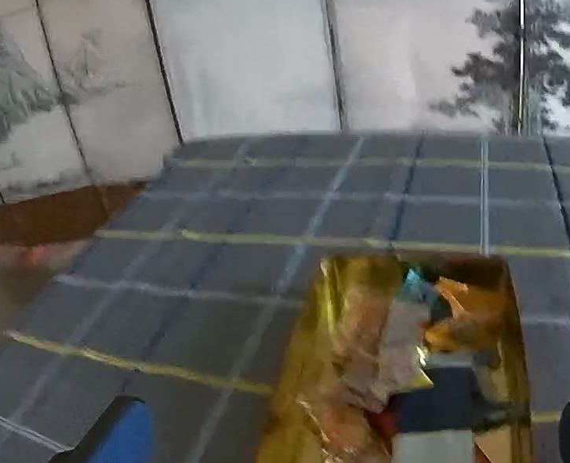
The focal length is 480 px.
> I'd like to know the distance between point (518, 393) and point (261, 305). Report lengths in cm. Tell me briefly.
A string stretched from point (518, 393) to point (261, 305) would measure 26.8cm.
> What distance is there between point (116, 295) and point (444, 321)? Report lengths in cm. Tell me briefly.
A string stretched from point (116, 295) to point (444, 321) would measure 37.7cm.
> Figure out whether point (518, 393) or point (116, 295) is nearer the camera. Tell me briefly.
Of point (518, 393) and point (116, 295), the one nearer the lens is point (518, 393).
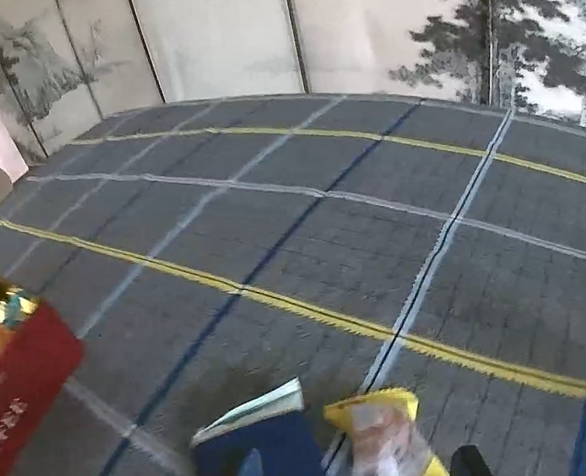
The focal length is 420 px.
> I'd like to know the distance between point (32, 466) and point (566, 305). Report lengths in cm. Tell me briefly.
A string stretched from point (32, 466) to point (566, 305) would measure 32.9cm.
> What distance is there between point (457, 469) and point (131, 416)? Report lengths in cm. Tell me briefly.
A string stretched from point (457, 469) to point (131, 416) would measure 18.1cm.
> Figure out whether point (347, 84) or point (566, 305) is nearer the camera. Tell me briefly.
Of point (347, 84) and point (566, 305), the one nearer the lens is point (566, 305).
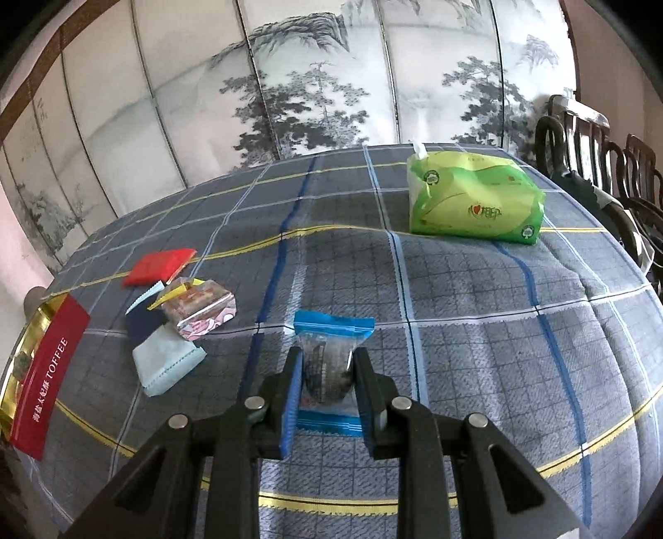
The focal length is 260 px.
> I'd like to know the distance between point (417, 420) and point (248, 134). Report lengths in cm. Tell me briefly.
A string stretched from point (417, 420) to point (248, 134) would measure 106.9cm.
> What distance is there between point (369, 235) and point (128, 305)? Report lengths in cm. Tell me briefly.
A string stretched from point (369, 235) to point (128, 305) would measure 28.4cm.
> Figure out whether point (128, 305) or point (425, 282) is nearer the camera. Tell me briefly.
Of point (128, 305) and point (425, 282), the one nearer the lens is point (425, 282).
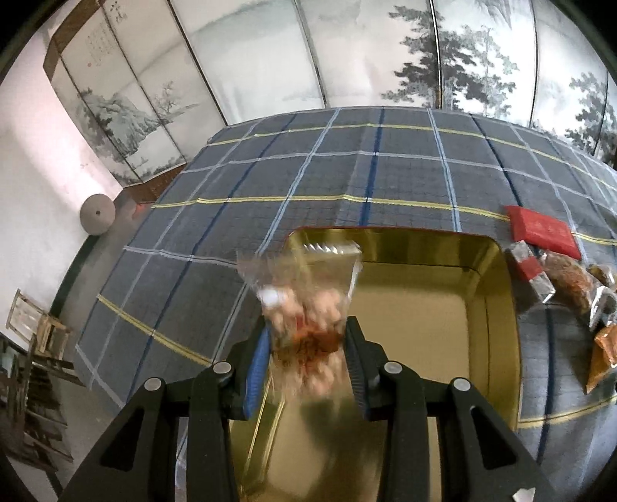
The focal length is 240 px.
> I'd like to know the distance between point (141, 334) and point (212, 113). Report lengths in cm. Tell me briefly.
A string stretched from point (141, 334) to point (212, 113) would measure 114.0cm.
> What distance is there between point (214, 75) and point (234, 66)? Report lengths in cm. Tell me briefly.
A string stretched from point (214, 75) to point (234, 66) would measure 11.1cm.
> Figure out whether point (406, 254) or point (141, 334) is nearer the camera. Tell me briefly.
Of point (406, 254) and point (141, 334), the one nearer the lens is point (406, 254).
